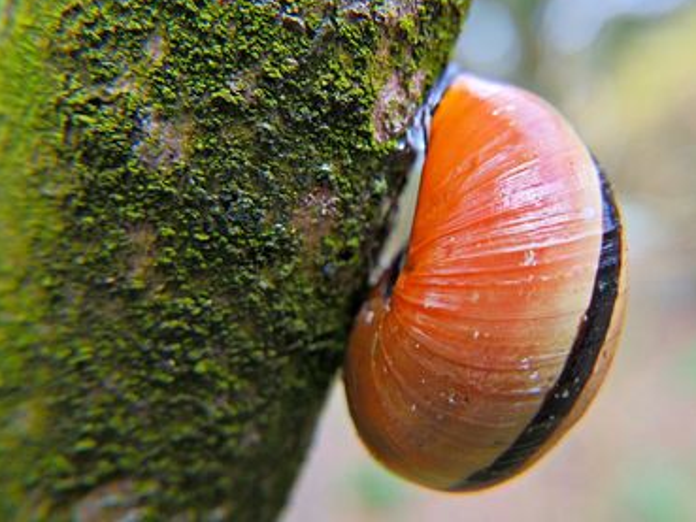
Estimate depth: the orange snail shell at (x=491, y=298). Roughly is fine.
about 4 cm
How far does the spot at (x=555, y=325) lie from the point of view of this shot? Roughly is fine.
about 4 cm
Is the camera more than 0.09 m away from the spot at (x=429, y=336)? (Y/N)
N
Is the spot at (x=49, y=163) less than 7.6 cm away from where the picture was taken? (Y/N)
Y
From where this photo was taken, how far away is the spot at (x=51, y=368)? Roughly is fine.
about 4 cm
